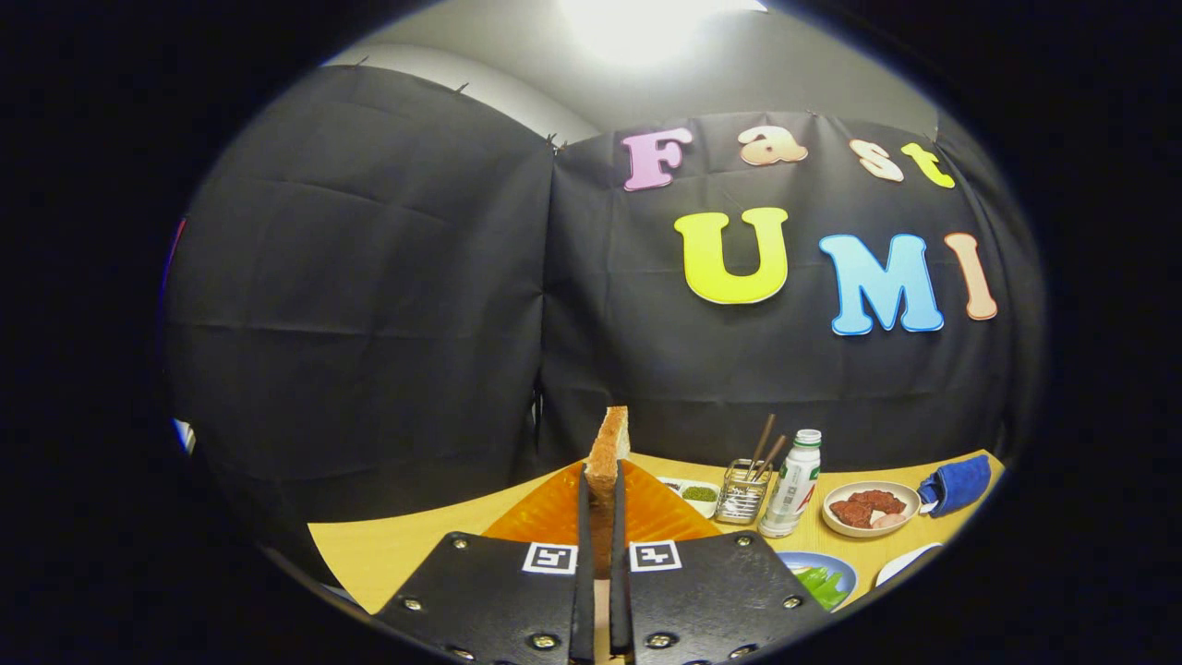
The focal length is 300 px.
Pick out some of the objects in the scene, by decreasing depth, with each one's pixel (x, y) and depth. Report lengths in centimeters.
yellow letter U: [706, 274]; 72.3 cm
metal wire basket: [741, 500]; 37.0 cm
white bottle: [796, 481]; 28.2 cm

